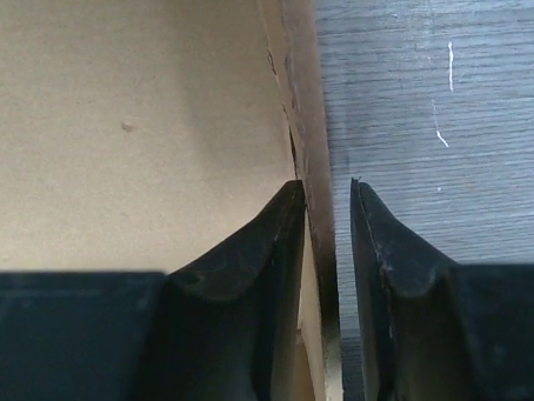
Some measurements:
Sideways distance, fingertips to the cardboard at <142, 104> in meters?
That's 0.054 metres left.
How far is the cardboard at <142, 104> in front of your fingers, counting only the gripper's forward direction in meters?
About 0.013 metres.
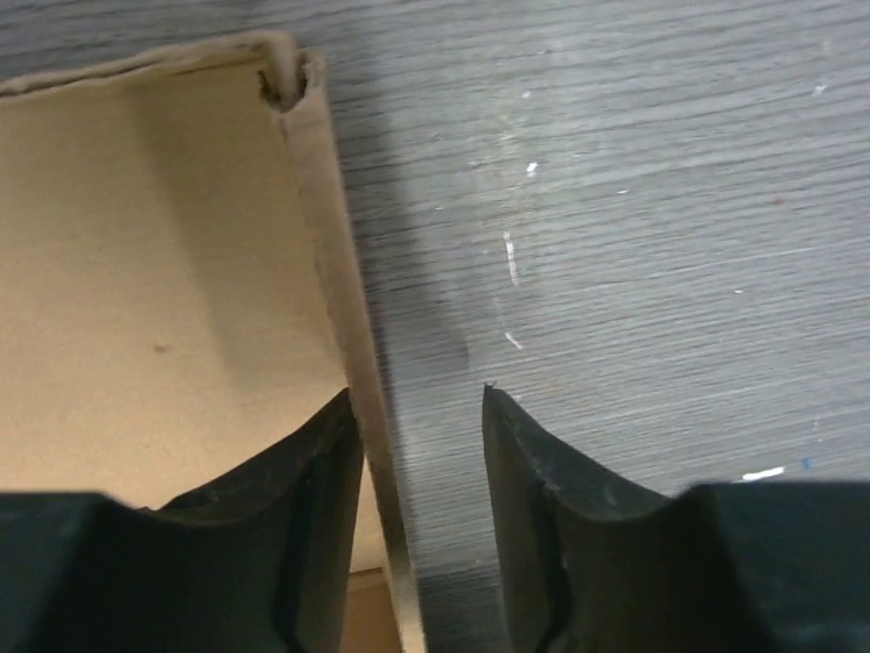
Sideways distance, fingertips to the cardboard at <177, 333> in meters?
That's 0.064 metres left.
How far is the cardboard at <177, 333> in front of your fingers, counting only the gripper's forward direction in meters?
About 0.008 metres.
